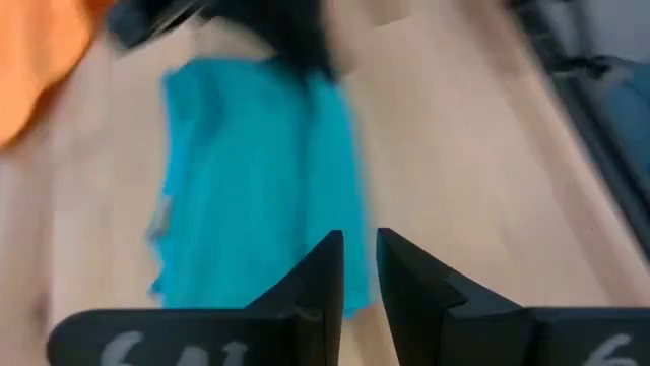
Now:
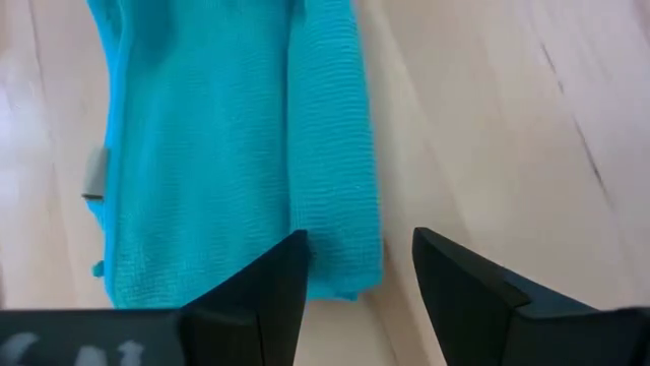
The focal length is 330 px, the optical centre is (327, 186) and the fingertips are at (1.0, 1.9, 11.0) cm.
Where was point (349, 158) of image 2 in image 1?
[349, 213]
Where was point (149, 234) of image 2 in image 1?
[196, 268]
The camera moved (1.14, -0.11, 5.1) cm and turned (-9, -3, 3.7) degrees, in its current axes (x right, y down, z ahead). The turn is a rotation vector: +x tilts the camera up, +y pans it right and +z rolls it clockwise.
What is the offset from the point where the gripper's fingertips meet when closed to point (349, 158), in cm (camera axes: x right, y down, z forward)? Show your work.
Same point in image 1: (349, 213)
Lens distortion: small
Corrected for the turn = (349, 213) rotated by (9, 3, -3.7) degrees = (366, 159)
Parallax in x = 366 - 349 = 17 px
Pixels from centre = 366 - 327 = 39 px
Depth = (focal length * move right - pixels from centre * move ahead) / parallax = (330 * 1.14 - 39 * 5.1) / 17 = (376.2 - 198.9) / 17 = 177.3 / 17 = 10.4 cm
Right of the camera = (x - centre x) * depth / focal length = (349 - 327) * 10.4 / 330 = 0.7 cm
Down from the camera = (y - centre y) * depth / focal length = (158 - 186) * 10.4 / 330 = -0.9 cm
Offset = (right, down, depth) - fingertips = (0.7, -0.9, 10.4) - (1.0, 1.9, 11.0) = (-0.3, -2.8, -0.6) cm
Is that point where the fingertips would close? no
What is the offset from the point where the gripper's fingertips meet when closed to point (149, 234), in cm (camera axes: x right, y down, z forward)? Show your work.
Same point in image 1: (196, 268)
Lens distortion: small
Corrected for the turn = (196, 268) rotated by (9, 3, -3.7) degrees = (223, 221)
Parallax in x = 223 - 149 = 74 px
Pixels from centre = 223 - 327 = -104 px
Depth = (focal length * move right - pixels from centre * move ahead) / parallax = (330 * 1.14 - (-104) * 5.1) / 74 = (376.2 - (-530.4)) / 74 = 906.6 / 74 = 12.3 cm
Right of the camera = (x - centre x) * depth / focal length = (149 - 327) * 12.3 / 330 = -6.6 cm
Down from the camera = (y - centre y) * depth / focal length = (234 - 186) * 12.3 / 330 = 1.8 cm
Offset = (right, down, depth) - fingertips = (-6.6, 1.8, 12.3) - (1.0, 1.9, 11.0) = (-7.6, -0.1, 1.3) cm
Is that point where the fingertips would close? no
